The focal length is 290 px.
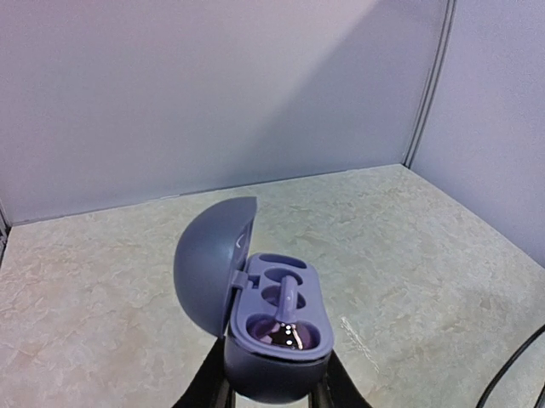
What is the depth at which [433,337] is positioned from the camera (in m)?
0.359

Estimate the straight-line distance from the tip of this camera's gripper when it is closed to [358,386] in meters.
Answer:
0.288

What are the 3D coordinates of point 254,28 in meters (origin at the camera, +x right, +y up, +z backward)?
(-0.030, 0.328, -0.487)

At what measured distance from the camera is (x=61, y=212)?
0.487m

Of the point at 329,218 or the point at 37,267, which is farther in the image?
the point at 329,218

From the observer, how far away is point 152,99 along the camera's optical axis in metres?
0.473

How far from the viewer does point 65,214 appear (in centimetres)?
49.2

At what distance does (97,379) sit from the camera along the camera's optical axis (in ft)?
0.821

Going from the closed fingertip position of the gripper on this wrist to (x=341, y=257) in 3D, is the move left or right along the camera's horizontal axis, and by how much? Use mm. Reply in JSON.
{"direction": "right", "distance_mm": 126}

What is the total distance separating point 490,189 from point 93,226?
102.5 centimetres

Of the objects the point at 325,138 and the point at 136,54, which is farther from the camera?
the point at 325,138

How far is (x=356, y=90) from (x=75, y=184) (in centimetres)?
68.5

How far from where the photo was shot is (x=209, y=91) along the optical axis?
51.9cm

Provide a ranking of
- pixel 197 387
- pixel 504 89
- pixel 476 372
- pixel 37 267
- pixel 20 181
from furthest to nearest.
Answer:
pixel 504 89 → pixel 20 181 → pixel 37 267 → pixel 476 372 → pixel 197 387

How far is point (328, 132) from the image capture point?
718mm

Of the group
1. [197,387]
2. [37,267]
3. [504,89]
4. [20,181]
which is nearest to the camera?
[197,387]

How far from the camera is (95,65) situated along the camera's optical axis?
389mm

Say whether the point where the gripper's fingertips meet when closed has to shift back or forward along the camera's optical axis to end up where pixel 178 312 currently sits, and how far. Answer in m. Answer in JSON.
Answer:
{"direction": "forward", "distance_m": 0.265}

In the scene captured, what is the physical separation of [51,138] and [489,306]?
0.861 metres

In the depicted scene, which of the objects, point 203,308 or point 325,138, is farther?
point 325,138

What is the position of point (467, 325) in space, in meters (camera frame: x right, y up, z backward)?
(0.332, -0.210, -0.378)

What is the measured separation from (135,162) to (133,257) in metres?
0.196

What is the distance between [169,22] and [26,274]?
0.482 meters

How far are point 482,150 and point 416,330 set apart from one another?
0.644 meters

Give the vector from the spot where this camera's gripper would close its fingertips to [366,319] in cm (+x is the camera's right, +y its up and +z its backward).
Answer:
(14.1, -12.2, -29.3)

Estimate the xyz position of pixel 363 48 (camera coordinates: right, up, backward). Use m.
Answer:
(0.230, 0.376, -0.627)

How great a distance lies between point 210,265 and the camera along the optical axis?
0.064 m
